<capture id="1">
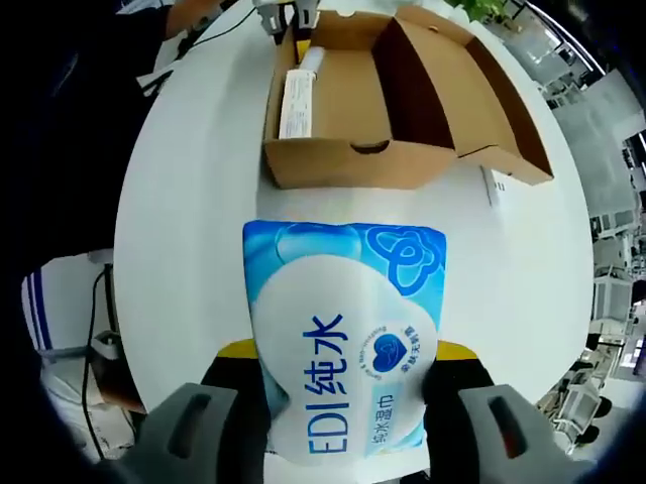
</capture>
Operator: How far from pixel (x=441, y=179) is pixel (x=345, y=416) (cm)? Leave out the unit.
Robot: 27.0
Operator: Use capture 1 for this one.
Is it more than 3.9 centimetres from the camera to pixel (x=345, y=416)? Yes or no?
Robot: Yes.
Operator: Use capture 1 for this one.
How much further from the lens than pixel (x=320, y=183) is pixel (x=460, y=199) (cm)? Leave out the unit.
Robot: 3.4
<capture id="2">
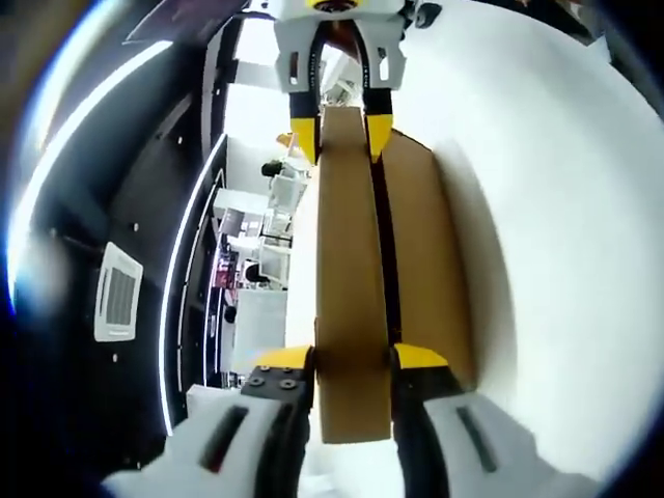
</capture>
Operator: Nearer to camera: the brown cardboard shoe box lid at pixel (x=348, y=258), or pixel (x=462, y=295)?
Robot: brown cardboard shoe box lid at pixel (x=348, y=258)
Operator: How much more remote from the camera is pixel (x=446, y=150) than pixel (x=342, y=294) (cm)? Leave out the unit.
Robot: 11.1
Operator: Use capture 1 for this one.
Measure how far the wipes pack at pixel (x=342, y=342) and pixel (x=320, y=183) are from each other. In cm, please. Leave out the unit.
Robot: 17.2
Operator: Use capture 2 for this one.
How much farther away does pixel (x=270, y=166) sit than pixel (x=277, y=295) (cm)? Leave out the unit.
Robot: 218.3
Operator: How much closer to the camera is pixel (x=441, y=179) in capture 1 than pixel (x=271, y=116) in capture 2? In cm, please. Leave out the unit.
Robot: 421.4
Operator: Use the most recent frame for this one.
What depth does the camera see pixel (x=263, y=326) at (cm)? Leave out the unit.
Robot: 100.2
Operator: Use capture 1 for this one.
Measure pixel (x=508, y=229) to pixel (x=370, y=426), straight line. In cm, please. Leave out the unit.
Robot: 32.3
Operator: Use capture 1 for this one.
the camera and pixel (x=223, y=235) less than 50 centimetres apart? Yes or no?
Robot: Yes.
